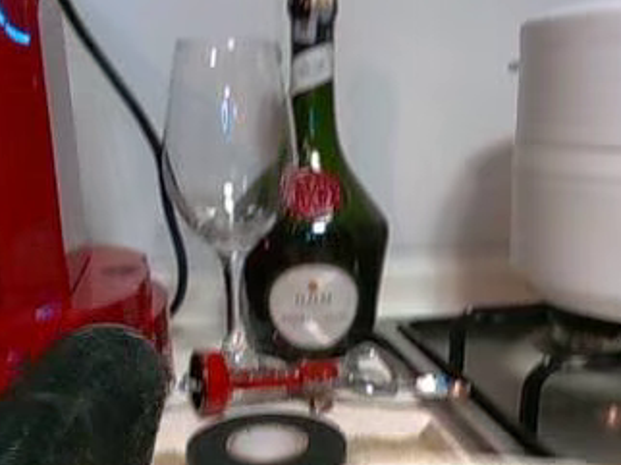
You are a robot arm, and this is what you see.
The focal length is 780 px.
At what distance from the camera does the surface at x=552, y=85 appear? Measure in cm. 44.6 centimeters
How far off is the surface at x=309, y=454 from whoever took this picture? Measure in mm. 342 millimeters
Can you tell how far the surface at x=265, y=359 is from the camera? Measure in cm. 48.6 centimeters
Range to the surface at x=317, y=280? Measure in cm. 48.4 centimeters
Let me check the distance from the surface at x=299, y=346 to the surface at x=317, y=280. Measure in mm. 44 millimeters
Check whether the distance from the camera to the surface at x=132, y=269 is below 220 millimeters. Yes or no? no
